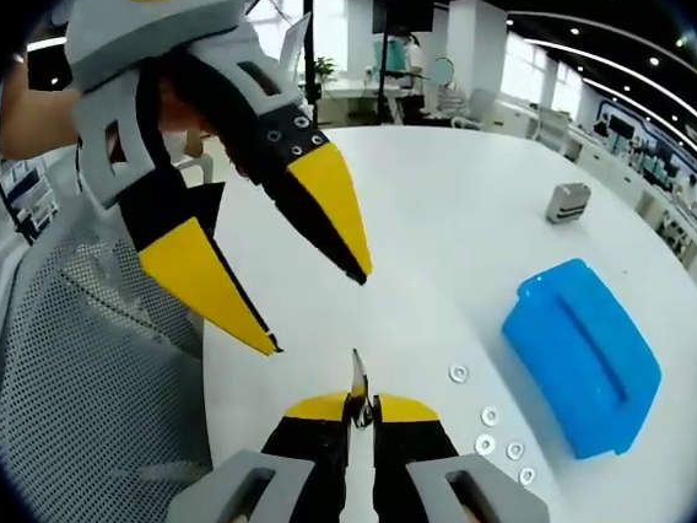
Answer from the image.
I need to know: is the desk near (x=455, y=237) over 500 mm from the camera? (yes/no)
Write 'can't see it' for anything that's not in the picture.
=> no
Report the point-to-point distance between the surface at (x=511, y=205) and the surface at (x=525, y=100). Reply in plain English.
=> Roughly 6033 mm.
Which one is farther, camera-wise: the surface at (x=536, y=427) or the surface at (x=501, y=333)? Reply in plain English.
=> The farther one is the surface at (x=501, y=333).
